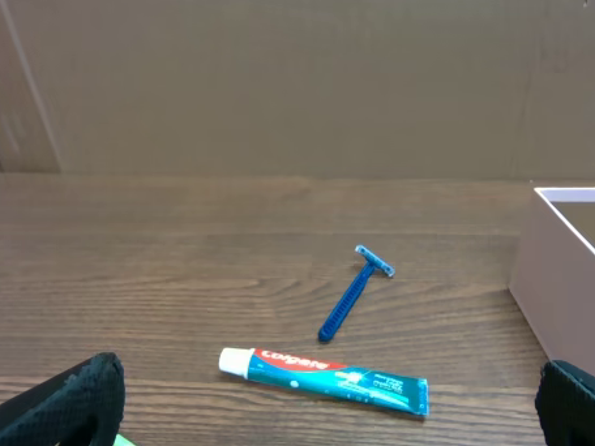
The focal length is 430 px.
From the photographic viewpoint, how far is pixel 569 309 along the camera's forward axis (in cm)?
27.1

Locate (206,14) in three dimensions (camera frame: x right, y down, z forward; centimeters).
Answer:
(-11.0, -25.5, 52.9)

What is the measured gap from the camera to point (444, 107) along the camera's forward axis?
550mm

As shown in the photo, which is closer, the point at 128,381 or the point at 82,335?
the point at 128,381

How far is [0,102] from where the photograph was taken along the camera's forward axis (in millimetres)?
620

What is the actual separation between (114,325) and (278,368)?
0.521 ft

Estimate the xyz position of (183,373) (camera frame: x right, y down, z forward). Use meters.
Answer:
(-0.082, 0.109, 0.314)

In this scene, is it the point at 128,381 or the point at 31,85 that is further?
the point at 31,85

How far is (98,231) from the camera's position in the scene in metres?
0.51

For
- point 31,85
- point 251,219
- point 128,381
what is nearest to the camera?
point 128,381

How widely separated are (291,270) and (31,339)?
22.1 centimetres

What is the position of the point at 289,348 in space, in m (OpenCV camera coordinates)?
(-0.006, 0.097, 0.329)

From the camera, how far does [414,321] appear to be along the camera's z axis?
1.137 feet

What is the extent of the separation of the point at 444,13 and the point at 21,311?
54.0cm

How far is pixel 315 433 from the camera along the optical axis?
0.26 metres

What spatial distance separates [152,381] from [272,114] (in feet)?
1.26

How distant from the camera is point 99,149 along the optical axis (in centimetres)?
63.9

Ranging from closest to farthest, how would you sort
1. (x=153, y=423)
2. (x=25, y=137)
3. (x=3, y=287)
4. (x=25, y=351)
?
(x=153, y=423)
(x=25, y=351)
(x=3, y=287)
(x=25, y=137)

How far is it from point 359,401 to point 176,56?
0.48 meters

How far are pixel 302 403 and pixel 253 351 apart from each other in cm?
4.9

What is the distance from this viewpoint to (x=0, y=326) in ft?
1.22

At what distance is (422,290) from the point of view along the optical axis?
1.254 ft

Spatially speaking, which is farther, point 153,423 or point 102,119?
point 102,119
